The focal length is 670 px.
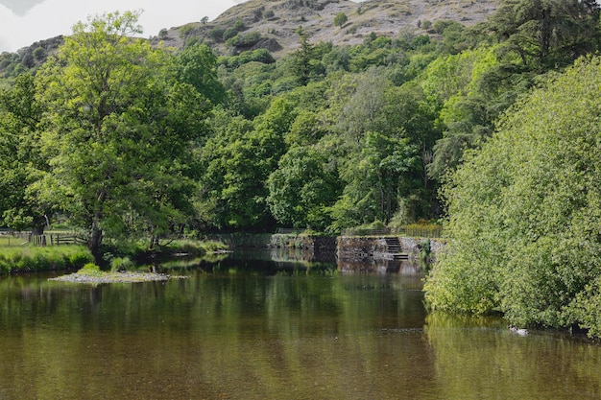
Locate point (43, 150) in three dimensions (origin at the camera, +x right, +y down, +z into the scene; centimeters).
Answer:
(-1775, -345, 4628)

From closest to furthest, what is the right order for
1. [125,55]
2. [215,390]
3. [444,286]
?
[215,390]
[444,286]
[125,55]

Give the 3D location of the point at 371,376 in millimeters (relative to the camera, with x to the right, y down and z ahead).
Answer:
(1790, 4480, 16984)

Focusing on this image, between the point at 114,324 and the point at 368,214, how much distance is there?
51.2 metres

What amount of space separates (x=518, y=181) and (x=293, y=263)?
118ft

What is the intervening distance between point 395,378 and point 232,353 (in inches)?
200

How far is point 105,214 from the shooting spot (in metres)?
46.8

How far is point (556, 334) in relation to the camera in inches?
876

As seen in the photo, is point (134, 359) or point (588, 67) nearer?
point (134, 359)

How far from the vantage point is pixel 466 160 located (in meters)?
33.9

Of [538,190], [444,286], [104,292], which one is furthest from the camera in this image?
[104,292]

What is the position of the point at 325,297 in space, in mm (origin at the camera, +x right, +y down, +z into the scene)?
(1258, 4844, 33125)

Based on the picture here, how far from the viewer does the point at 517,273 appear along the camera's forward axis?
22.2 metres

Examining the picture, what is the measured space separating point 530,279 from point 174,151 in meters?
35.6

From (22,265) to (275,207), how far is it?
135 ft

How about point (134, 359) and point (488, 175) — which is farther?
point (488, 175)

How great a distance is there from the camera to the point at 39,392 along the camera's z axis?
14.9 m

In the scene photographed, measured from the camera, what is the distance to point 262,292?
116ft

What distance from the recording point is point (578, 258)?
67.3ft

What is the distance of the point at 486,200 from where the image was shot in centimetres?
2741

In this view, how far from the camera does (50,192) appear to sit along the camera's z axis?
44.5 metres

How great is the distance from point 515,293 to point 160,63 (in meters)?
34.7

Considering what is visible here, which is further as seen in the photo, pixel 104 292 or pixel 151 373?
pixel 104 292
